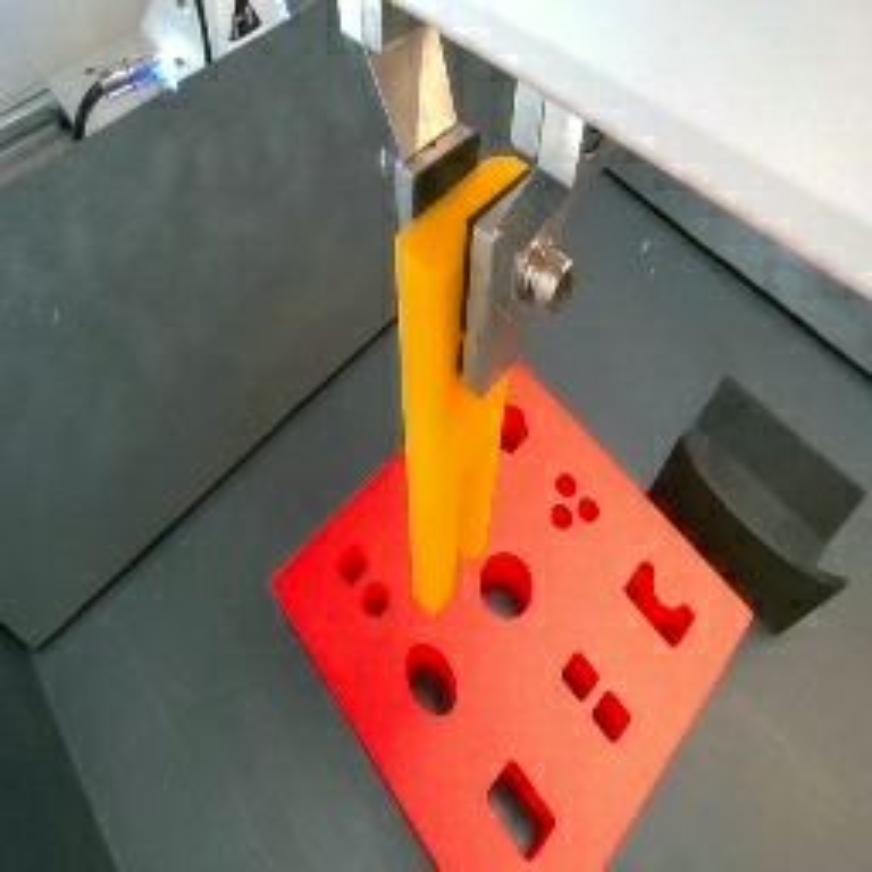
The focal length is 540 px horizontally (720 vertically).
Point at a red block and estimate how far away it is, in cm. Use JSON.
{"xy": [567, 669], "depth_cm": 35.2}
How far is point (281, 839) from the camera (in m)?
0.340
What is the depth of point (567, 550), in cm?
36.8
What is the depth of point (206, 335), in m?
0.421
